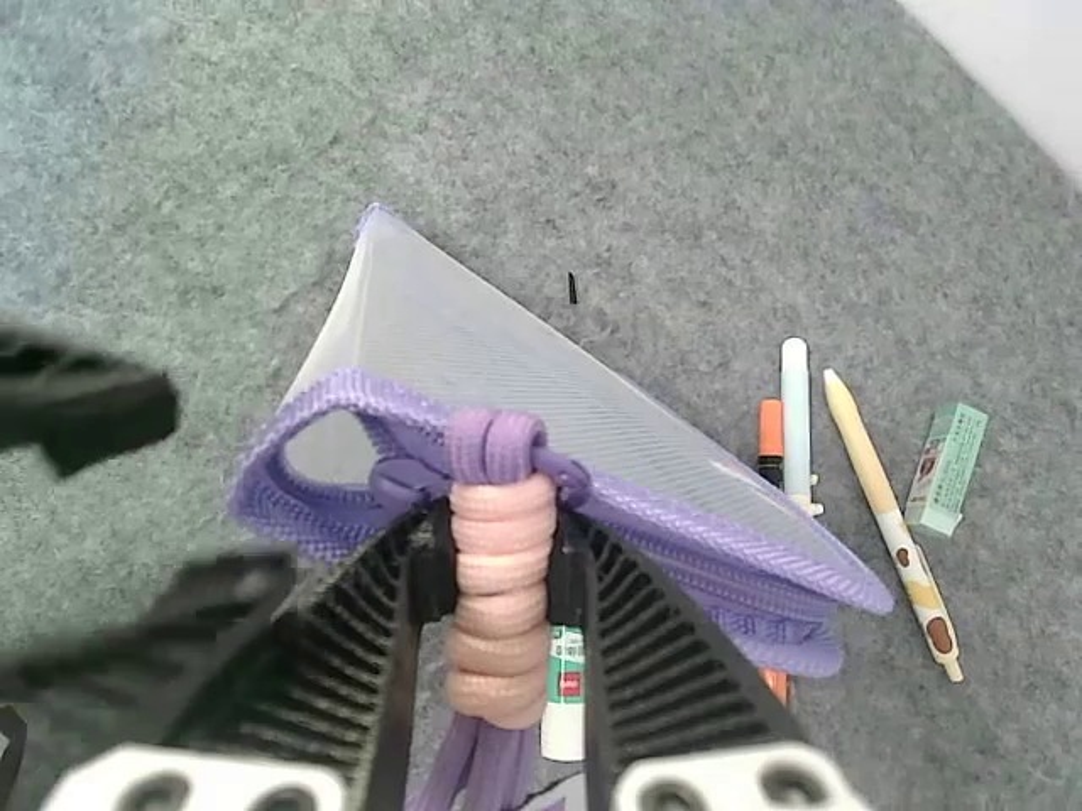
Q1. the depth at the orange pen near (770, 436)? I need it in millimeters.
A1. Approx. 332 mm.

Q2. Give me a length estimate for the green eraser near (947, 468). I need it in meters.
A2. Approx. 0.060 m.

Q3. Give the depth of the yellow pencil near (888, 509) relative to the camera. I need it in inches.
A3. Approx. 13.1 in.

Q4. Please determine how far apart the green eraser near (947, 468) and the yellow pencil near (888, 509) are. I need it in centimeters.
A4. Approx. 3.1 cm.

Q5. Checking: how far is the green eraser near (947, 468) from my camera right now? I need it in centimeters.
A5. Approx. 33.4 cm.

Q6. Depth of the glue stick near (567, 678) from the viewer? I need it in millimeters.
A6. Approx. 305 mm.

